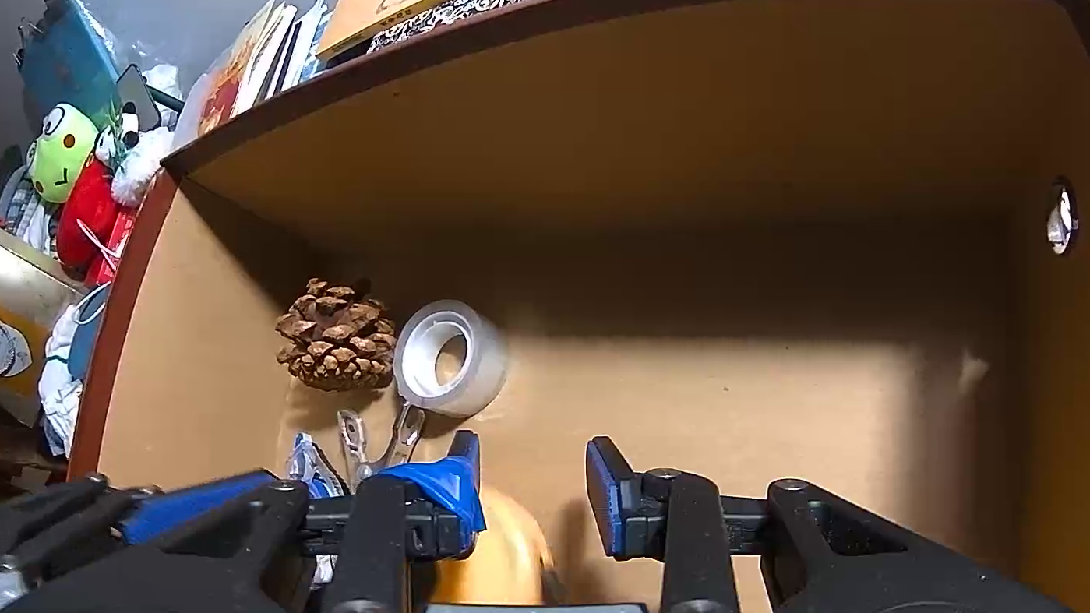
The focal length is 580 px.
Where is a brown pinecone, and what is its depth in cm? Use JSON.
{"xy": [340, 332], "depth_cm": 20.6}
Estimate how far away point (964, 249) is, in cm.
14.7
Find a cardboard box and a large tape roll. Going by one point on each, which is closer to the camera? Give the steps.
Cardboard box: at (748, 206), depth ≈ 17.7 cm
Large tape roll: at (440, 322), depth ≈ 21.9 cm
Compare the depths: 17.7 < 21.9
Closer to the camera: cardboard box
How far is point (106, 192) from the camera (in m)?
0.495
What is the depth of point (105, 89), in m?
0.524
